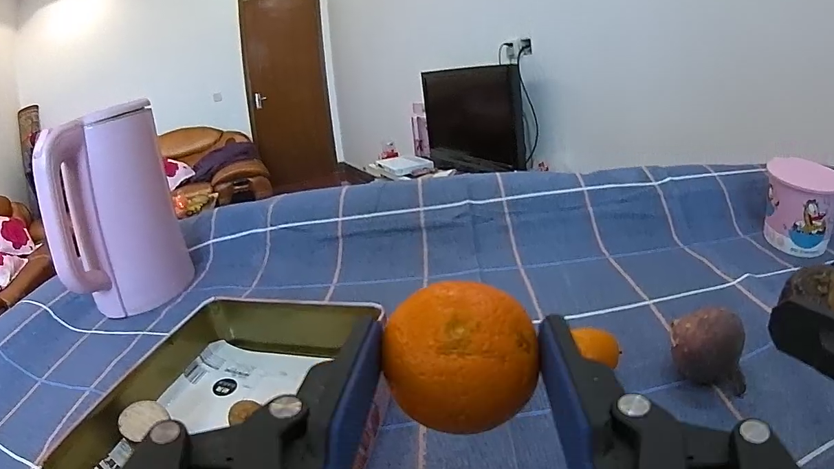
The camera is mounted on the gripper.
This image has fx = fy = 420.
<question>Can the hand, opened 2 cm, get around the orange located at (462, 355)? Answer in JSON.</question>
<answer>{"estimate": false}</answer>
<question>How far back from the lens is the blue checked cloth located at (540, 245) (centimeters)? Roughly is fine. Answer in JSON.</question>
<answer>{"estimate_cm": 42}</answer>
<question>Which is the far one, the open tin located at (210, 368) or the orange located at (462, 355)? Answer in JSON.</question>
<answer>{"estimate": "open tin"}</answer>
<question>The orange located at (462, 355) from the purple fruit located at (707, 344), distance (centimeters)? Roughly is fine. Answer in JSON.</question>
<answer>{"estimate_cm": 17}</answer>
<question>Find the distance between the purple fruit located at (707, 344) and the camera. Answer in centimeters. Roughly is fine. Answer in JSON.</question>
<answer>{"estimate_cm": 20}</answer>
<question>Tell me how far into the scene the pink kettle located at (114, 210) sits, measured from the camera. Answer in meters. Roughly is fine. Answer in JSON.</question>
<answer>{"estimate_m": 0.31}</answer>
